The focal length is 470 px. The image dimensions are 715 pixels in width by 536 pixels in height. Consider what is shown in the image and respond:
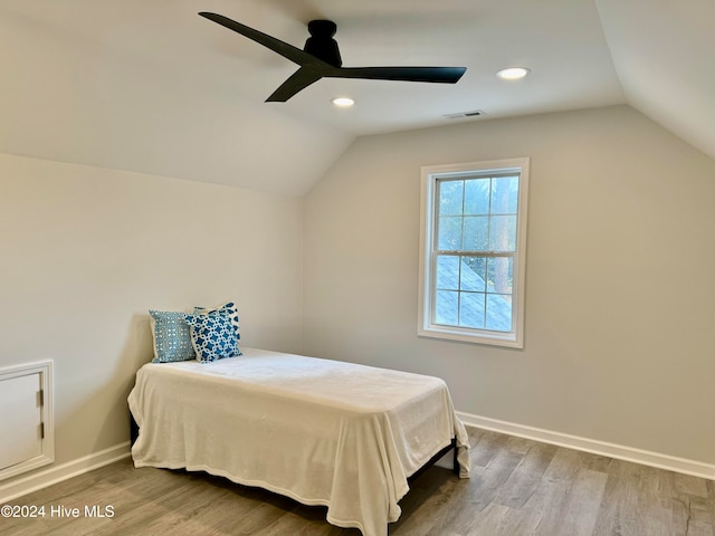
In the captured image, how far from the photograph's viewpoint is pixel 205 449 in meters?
2.95

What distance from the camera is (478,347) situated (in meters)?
3.95

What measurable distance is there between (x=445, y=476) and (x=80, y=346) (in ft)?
8.27

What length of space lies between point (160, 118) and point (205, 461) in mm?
2218

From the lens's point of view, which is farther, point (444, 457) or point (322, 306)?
point (322, 306)

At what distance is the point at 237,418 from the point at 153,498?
66 cm

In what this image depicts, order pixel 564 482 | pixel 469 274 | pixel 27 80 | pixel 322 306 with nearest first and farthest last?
pixel 27 80 < pixel 564 482 < pixel 469 274 < pixel 322 306

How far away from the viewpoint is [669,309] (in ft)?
10.6

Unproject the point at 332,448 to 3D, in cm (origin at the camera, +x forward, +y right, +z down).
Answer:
(245, -13, 93)

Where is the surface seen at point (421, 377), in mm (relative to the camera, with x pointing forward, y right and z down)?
(3053, 414, 709)

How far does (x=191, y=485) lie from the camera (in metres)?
2.93

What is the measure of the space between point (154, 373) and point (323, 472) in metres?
1.44

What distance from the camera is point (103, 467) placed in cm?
318

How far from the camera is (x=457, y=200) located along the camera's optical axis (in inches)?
163

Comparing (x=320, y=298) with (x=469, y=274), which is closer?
(x=469, y=274)

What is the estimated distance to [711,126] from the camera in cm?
251

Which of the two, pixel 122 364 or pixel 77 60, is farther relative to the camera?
pixel 122 364

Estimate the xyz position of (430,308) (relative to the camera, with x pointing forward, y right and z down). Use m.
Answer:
(4.25, 0.66, 0.37)

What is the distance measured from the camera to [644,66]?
2.38 metres

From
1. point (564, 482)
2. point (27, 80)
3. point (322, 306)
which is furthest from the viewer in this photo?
point (322, 306)

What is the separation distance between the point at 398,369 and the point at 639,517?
2151 mm

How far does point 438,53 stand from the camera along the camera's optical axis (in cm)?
255

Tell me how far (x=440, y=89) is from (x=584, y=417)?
8.49ft
